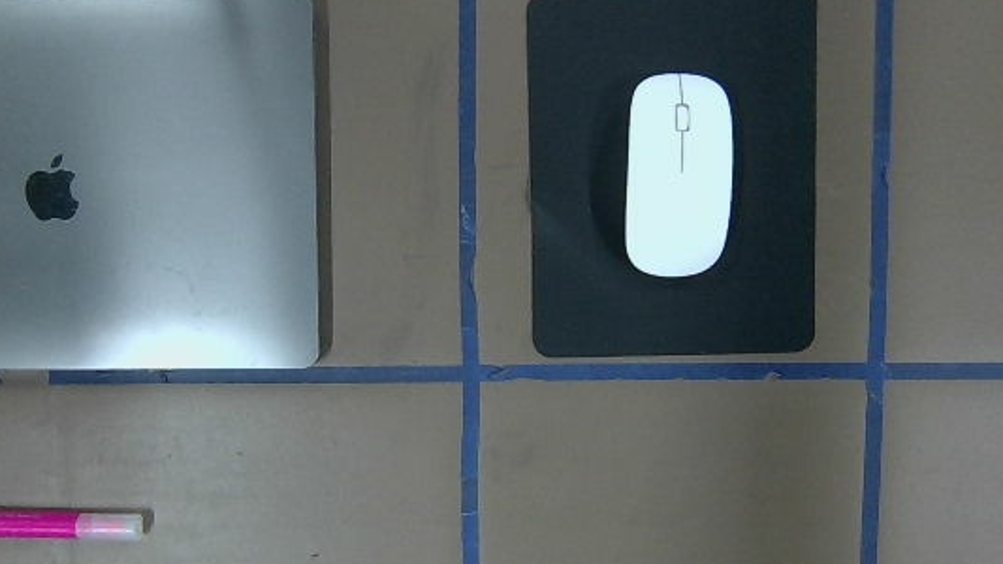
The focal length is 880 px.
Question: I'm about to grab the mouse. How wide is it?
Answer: Roughly 5.7 cm.

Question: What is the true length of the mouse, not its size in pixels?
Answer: Looks like 11.2 cm.

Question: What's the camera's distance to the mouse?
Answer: 48.4 cm.

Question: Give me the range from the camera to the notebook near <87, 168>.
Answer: 50.3 cm.

